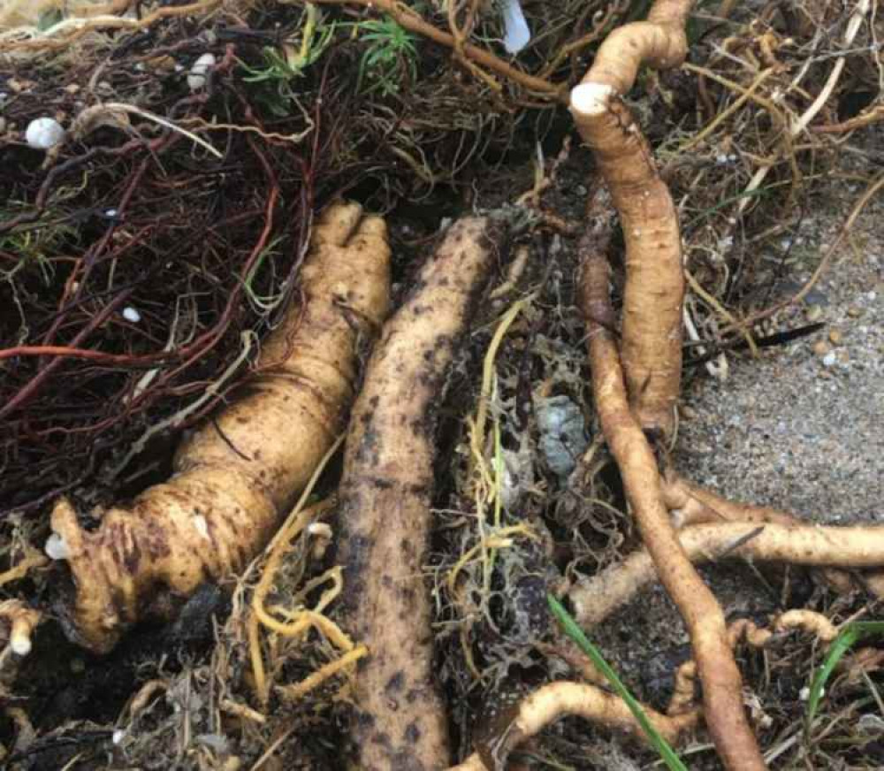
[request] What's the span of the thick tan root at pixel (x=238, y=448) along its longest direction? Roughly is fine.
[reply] 0.17 m
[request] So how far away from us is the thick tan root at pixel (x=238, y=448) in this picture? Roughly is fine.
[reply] 0.51 m
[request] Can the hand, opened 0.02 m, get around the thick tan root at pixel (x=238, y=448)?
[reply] No
